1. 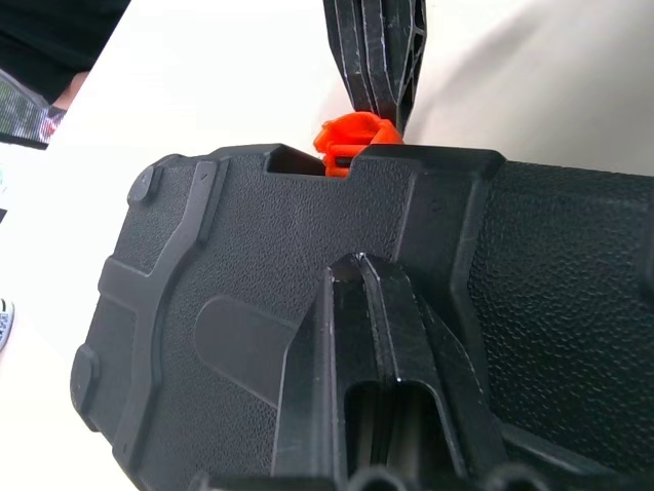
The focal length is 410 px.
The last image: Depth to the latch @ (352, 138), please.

It's about 0.132 meters away.

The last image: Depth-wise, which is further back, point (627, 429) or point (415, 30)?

Point (415, 30) is more distant.

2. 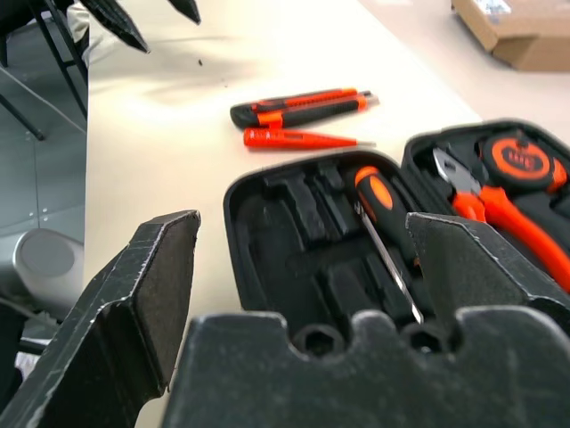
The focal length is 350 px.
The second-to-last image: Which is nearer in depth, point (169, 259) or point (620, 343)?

It's point (620, 343).

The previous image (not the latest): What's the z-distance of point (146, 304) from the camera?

0.153 meters or so.

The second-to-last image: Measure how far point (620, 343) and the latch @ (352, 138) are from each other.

Roughly 0.091 meters.

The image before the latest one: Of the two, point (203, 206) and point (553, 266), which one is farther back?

Farther: point (203, 206)

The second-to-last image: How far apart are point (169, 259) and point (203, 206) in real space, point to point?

Around 0.024 meters.

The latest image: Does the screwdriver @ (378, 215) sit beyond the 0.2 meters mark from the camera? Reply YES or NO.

YES

